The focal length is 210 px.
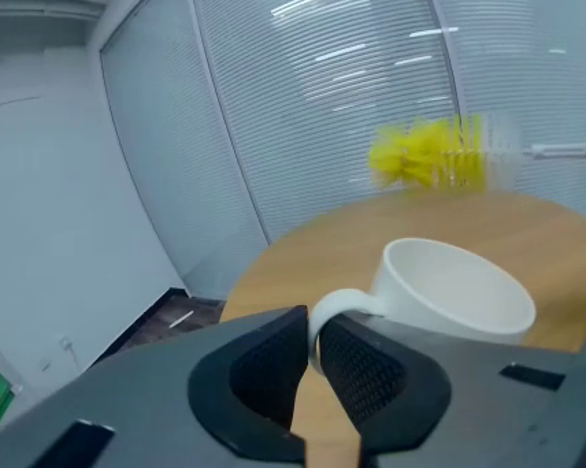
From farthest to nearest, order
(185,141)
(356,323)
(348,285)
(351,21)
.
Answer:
(185,141)
(351,21)
(348,285)
(356,323)

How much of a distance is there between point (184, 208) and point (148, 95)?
79.1cm

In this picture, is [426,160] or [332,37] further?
[332,37]

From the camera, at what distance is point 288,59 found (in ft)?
2.308

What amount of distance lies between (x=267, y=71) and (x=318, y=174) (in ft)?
1.739

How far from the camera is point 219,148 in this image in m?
1.013

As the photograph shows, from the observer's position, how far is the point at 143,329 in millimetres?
1559

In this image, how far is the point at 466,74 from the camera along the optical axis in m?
0.497

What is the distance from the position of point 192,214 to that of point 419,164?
1.428m

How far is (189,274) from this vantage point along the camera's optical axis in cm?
169.5

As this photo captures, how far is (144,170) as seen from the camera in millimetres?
1305

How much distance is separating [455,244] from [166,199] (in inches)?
63.74

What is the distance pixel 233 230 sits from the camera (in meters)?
1.257

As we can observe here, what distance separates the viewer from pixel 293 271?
533 millimetres

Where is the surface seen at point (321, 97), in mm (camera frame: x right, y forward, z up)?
(113, 749, 571)

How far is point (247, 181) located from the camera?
1.060 metres

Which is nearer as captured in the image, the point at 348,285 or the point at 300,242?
the point at 348,285

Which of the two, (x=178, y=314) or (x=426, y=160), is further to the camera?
(x=178, y=314)

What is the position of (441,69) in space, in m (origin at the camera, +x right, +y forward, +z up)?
(0.576, 0.533, 0.631)

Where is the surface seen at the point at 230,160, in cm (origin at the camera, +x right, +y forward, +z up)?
(-33.3, 102.7, 38.1)

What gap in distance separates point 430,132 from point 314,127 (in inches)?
32.24

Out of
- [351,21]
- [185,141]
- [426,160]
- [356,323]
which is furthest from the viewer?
[185,141]

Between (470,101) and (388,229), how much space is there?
0.649 metres
